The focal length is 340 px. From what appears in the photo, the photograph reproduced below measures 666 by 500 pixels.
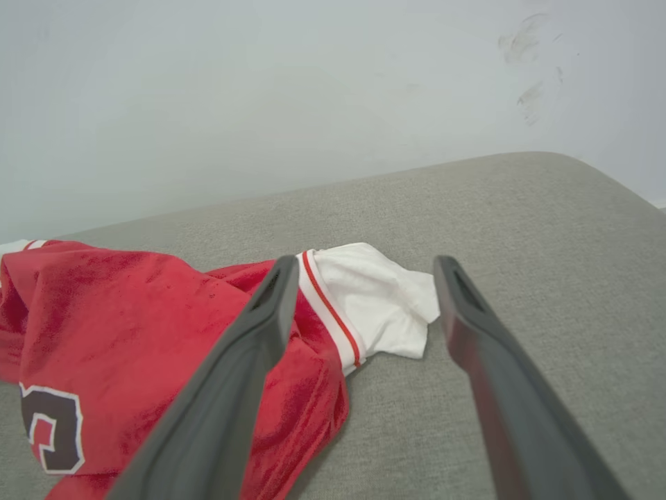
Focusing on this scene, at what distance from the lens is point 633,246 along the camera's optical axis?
0.26 metres

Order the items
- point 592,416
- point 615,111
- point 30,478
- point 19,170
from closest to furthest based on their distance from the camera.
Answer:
point 592,416, point 30,478, point 615,111, point 19,170

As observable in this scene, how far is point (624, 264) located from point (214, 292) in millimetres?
315

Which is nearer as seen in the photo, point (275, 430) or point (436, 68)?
point (275, 430)

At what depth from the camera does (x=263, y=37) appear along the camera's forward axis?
0.51 metres

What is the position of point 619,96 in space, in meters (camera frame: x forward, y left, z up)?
(0.549, -0.514, 0.277)

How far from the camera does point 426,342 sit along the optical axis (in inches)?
8.67

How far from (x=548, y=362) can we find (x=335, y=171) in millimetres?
508

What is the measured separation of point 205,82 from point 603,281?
1.947ft

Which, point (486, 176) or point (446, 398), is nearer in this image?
point (446, 398)

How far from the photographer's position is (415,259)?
0.29 m

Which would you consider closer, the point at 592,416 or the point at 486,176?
the point at 592,416

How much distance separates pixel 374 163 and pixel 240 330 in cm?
58.6

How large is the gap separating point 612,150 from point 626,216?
0.44 metres

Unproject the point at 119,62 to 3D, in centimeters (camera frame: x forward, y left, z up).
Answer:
(53.5, 33.1, 29.1)

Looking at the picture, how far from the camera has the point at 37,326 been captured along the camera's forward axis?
20.9 centimetres

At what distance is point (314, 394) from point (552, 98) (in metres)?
0.64

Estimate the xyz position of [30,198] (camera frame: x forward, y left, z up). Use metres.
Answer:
(0.675, 0.583, 0.098)

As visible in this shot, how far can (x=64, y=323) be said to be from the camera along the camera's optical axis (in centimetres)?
21.8

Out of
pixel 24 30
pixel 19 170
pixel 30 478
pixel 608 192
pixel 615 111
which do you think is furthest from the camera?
pixel 19 170

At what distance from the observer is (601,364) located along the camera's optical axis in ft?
0.63

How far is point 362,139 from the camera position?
60.2 cm

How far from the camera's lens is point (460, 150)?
0.61 meters
